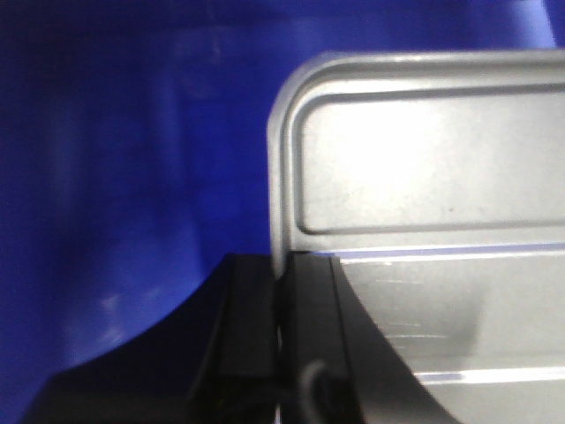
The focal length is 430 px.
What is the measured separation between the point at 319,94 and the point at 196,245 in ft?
0.689

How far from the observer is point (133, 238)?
31.0 centimetres

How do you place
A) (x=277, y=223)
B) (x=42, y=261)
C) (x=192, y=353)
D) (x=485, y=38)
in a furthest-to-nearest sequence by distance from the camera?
1. (x=485, y=38)
2. (x=42, y=261)
3. (x=277, y=223)
4. (x=192, y=353)

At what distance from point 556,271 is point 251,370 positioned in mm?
111

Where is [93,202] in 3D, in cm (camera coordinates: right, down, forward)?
(-12.6, 0.7, 30.8)

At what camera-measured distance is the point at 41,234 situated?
0.971ft

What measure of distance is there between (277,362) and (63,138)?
274 millimetres

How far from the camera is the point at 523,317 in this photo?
0.141 meters

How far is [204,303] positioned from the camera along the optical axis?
0.289ft

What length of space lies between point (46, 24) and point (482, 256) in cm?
31.4

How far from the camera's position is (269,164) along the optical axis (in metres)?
0.118

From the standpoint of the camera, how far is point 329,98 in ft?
0.385

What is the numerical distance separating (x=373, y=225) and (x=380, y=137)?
0.026 metres

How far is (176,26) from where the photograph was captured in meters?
0.329

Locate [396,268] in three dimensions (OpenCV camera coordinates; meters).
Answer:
(0.038, 0.023, 0.134)

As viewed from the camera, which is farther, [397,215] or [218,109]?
[218,109]

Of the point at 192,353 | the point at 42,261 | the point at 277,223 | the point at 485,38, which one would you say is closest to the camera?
the point at 192,353

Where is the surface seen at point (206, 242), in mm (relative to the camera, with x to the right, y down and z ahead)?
(-47, 35, 308)

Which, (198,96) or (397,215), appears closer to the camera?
(397,215)

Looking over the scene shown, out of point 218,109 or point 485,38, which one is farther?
point 485,38

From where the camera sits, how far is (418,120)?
12.4 cm

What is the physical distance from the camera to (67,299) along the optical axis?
0.954 ft

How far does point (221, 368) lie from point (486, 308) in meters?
0.102
